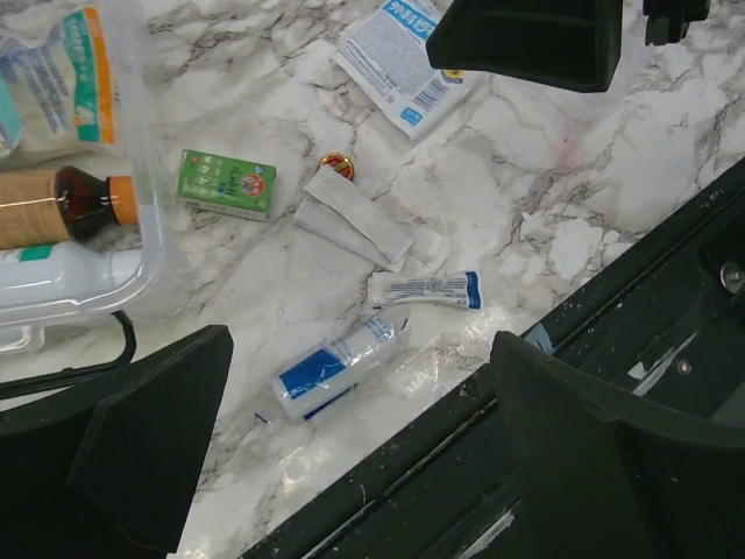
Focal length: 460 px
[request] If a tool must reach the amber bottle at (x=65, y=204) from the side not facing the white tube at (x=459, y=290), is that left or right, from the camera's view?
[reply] left
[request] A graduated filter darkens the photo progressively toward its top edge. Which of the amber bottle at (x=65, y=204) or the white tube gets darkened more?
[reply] the amber bottle
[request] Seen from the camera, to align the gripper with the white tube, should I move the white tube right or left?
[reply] left
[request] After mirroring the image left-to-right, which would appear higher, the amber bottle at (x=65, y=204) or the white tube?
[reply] the amber bottle
